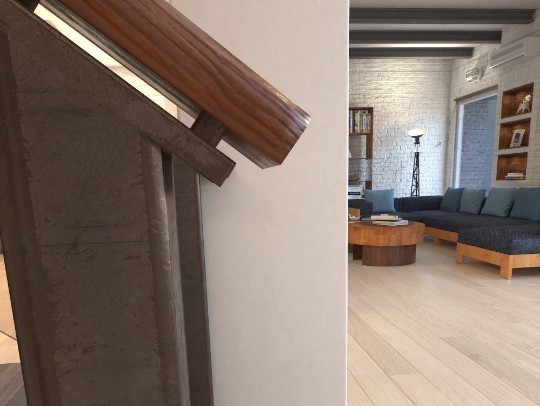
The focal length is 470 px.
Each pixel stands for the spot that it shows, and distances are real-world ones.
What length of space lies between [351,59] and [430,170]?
98.8 inches

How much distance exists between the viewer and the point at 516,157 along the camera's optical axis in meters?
7.14

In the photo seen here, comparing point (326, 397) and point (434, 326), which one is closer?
point (326, 397)

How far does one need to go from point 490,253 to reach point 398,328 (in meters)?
2.22

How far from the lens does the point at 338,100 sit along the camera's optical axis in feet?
4.29

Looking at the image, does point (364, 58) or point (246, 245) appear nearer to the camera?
point (246, 245)

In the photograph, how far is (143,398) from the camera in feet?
0.96

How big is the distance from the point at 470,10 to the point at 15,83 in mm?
7200

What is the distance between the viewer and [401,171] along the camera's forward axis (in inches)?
361

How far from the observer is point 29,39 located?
28 centimetres

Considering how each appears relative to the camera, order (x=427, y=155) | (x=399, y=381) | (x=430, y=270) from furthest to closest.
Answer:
1. (x=427, y=155)
2. (x=430, y=270)
3. (x=399, y=381)

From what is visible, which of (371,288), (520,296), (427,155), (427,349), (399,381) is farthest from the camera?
(427,155)

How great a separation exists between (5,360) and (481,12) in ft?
24.2

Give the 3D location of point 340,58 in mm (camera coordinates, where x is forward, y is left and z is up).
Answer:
(1302, -181, 364)

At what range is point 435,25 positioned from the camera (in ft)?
23.5

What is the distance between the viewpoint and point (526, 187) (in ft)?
21.7

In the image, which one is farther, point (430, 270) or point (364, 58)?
point (364, 58)

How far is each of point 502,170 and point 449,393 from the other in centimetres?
601

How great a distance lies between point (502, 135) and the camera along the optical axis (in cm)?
728

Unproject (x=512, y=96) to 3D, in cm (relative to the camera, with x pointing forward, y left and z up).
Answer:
(727, -353, 151)

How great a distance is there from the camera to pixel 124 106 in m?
0.29

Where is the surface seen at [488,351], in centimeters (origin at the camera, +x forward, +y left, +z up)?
(262, -126, -85)

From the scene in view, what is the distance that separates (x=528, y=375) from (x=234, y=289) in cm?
182
